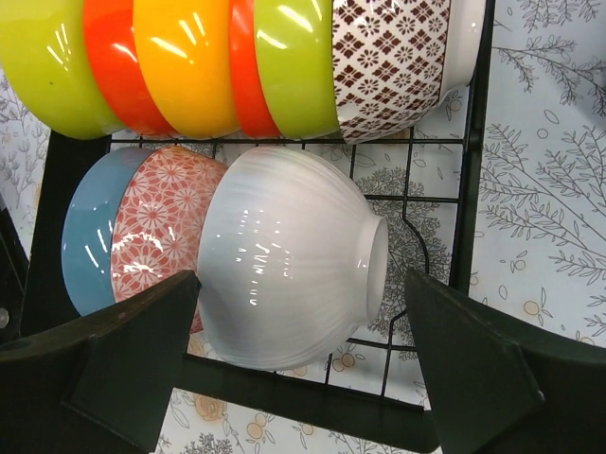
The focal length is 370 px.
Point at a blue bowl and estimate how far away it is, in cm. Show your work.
Location: (101, 188)
Edge pixels: (77, 309), (118, 150)
Span in pixels = √((118 - 77)² + (309 - 150)²) = 164 px
Real span ≈ 8.9 cm
Depth = focal length · real span / span in pixels = 370 · 8.9 / 164 = 20.1 cm
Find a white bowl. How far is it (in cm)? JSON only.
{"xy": [294, 255], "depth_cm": 15.0}
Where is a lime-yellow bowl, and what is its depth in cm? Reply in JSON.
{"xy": [43, 52], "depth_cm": 21.7}
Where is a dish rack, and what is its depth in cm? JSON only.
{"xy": [312, 402], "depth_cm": 21.2}
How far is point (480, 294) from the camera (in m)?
0.232
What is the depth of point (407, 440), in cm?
18.5
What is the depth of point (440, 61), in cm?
16.4
